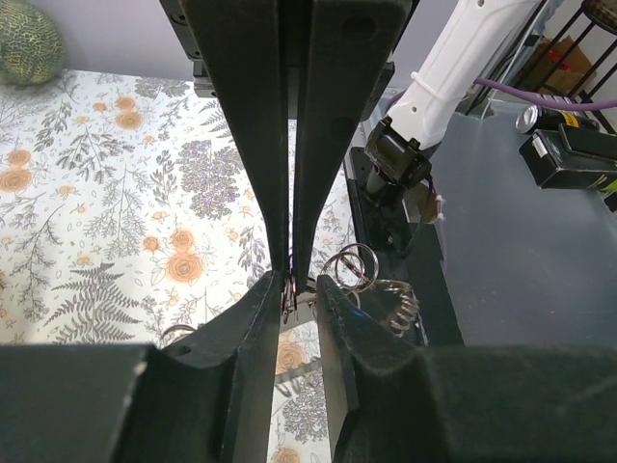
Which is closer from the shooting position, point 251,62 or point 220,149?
point 251,62

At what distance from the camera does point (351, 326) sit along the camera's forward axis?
3.53 inches

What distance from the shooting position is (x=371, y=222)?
1.856 ft

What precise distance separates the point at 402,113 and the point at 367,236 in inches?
7.06

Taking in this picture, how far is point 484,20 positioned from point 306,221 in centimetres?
34.3

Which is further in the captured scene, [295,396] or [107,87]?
[107,87]

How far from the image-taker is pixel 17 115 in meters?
0.562

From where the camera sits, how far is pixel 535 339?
0.517 metres

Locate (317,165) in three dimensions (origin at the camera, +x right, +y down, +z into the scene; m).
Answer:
(0.005, -0.023, 0.124)

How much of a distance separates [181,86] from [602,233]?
2.565ft

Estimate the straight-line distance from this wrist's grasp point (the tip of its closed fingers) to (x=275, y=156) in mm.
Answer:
51

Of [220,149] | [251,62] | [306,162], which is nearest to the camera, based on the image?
[251,62]

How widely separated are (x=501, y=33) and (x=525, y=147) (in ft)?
1.385

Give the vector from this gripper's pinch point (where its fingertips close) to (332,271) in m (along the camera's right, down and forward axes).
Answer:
(0.044, 0.032, 0.366)

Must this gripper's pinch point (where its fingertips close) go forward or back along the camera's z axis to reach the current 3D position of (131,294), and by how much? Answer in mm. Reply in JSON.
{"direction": "forward", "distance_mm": 299}

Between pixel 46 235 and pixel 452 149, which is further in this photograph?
pixel 452 149

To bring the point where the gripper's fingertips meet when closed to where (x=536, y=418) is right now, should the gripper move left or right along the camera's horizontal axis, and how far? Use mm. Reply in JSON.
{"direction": "right", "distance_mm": 20}

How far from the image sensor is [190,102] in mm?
643

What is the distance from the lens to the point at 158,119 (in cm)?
60.8

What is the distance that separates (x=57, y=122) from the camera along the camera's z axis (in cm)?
56.8

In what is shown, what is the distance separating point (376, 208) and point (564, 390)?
560mm

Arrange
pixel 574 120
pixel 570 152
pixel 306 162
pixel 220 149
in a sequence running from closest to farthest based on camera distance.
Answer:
pixel 306 162 → pixel 220 149 → pixel 570 152 → pixel 574 120

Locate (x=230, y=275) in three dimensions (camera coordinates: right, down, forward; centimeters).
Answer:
(-9.0, 5.2, 48.5)

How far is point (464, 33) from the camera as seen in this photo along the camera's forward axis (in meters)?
0.373

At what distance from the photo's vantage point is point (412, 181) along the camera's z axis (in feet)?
1.659

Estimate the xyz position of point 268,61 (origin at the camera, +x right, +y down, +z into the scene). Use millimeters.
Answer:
(-8, -44, 95)

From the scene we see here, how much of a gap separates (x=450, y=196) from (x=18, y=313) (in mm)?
625
